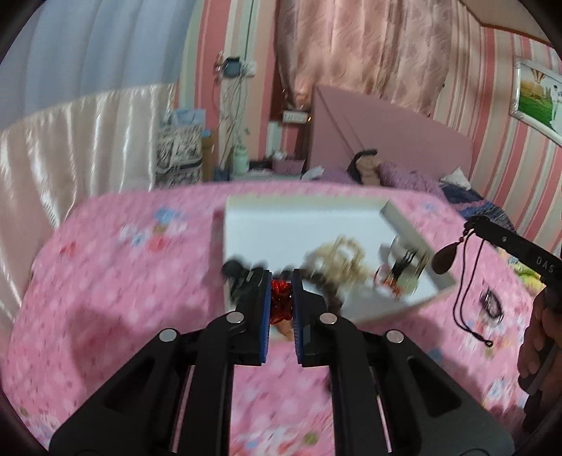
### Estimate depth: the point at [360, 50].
Approx. 950 millimeters

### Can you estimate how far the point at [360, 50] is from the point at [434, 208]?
Approx. 1125 millimeters

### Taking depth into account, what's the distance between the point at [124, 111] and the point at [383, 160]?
Approx. 1477 millimeters

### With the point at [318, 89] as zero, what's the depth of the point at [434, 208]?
Approx. -555 millimeters

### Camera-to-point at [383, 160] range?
Approx. 1343 millimeters

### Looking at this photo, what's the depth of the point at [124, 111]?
Approx. 440 millimeters

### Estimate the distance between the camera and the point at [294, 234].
Approx. 341 millimeters

